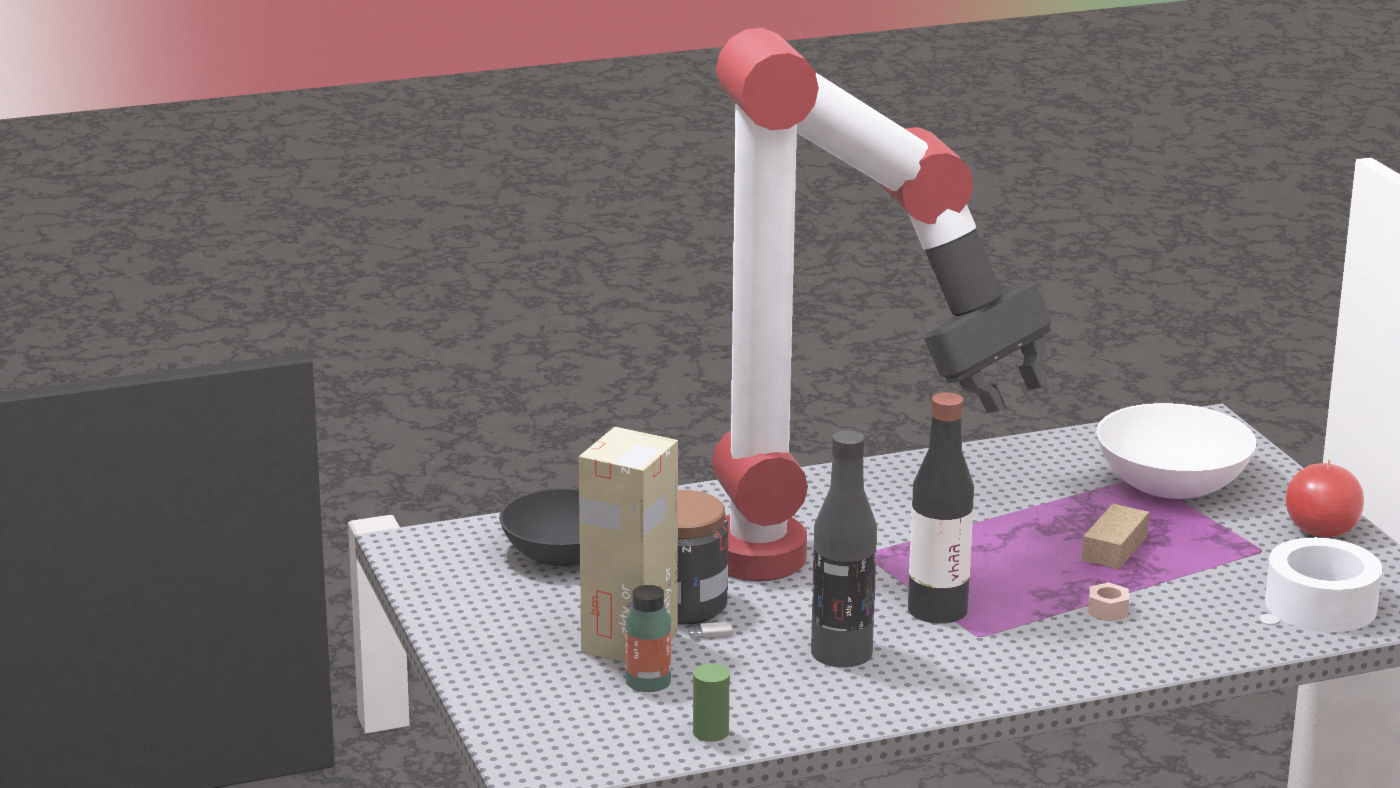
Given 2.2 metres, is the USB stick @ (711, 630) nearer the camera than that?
No
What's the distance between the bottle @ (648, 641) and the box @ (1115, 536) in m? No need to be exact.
0.5
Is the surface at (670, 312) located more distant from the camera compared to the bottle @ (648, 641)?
Yes
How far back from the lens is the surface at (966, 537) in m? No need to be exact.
2.7
